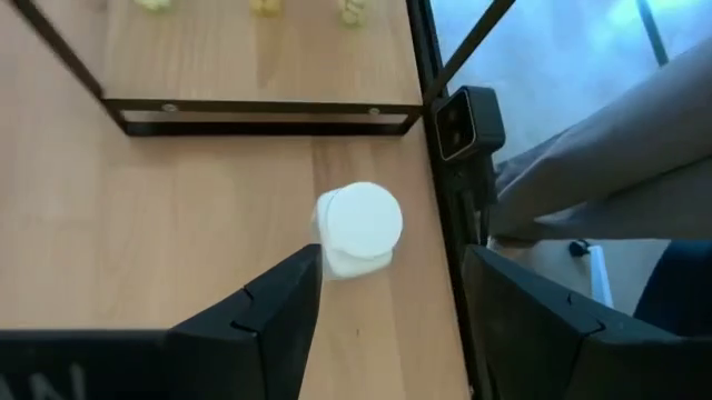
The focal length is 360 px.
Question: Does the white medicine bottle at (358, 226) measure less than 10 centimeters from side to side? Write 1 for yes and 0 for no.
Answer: 1

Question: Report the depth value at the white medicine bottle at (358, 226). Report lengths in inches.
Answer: Estimated at 7.1 inches.

